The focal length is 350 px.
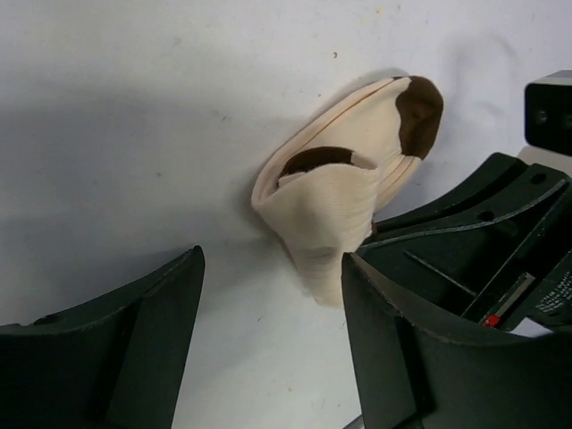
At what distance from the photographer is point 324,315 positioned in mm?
235

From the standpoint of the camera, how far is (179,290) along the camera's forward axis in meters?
0.118

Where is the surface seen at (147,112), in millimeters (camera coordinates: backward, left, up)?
(-124, 49, 37)

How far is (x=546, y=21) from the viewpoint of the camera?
1.323ft

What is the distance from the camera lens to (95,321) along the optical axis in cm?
7.3

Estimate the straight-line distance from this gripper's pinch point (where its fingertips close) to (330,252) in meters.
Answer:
0.033

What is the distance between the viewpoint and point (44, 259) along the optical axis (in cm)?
11.3

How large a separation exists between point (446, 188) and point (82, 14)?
0.307m

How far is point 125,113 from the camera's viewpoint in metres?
0.119

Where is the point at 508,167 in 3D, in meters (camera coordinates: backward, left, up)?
(-0.200, -0.129, 0.028)

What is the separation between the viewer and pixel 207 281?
16.1cm

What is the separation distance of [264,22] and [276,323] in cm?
15.5

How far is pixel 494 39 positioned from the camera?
12.49 inches

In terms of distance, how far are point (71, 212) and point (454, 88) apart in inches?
11.41

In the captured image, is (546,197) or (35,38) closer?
(35,38)

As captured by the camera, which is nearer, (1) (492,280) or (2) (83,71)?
(2) (83,71)

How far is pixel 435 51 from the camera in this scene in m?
0.250

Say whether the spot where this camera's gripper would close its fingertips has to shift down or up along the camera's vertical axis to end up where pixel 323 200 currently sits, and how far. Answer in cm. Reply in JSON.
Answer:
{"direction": "up", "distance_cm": 2.4}

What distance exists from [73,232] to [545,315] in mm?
254

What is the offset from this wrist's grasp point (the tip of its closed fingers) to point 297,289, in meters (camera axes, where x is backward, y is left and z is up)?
(-0.059, -0.013, -0.025)

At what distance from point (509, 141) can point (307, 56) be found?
0.367 metres

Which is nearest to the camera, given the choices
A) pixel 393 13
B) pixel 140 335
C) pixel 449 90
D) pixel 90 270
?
pixel 140 335

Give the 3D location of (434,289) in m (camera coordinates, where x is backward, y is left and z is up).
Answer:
(-0.194, -0.084, -0.040)

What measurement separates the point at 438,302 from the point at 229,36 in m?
0.172

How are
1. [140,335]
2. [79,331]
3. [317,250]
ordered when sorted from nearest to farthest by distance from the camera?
[79,331] < [140,335] < [317,250]

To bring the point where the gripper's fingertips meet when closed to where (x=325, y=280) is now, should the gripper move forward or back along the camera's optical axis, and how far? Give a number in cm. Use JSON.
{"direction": "forward", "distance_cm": 3.1}

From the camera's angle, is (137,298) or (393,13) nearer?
(137,298)
